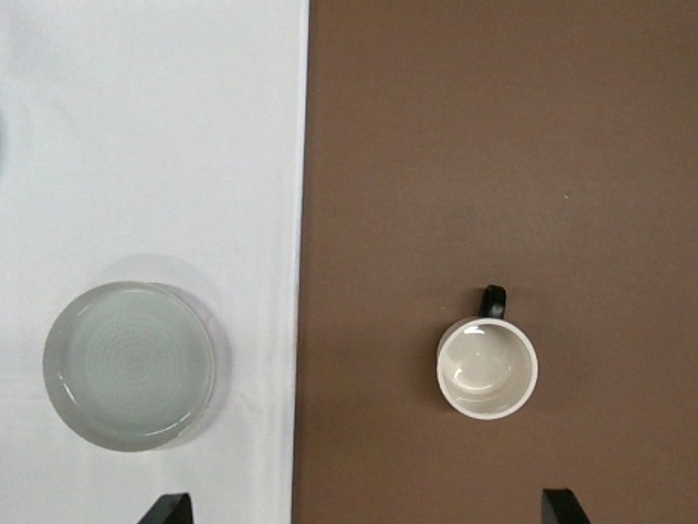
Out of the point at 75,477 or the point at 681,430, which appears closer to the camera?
the point at 681,430

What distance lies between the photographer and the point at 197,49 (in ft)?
2.16

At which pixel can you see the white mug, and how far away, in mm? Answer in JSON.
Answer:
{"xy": [489, 370], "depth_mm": 610}

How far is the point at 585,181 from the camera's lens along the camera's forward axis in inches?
24.02

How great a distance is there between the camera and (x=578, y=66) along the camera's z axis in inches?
24.12

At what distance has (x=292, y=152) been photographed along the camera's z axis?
645 millimetres

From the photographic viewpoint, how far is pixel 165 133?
66.1cm

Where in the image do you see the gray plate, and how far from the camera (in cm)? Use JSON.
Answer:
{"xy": [130, 364], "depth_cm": 65.6}

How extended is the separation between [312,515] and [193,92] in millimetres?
475

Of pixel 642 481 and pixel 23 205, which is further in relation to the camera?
pixel 23 205

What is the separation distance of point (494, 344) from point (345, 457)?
0.20 metres

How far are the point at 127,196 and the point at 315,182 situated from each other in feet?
0.67

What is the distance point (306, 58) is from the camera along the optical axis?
0.65 meters

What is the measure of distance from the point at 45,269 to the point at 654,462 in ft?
2.27

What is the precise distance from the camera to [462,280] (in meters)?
0.62

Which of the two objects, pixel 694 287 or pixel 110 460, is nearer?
pixel 694 287

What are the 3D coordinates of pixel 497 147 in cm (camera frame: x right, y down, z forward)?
(15.8, -12.2, 62.1)

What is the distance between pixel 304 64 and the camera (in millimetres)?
645

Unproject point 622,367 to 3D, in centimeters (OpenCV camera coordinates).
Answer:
(29.3, 11.3, 60.3)
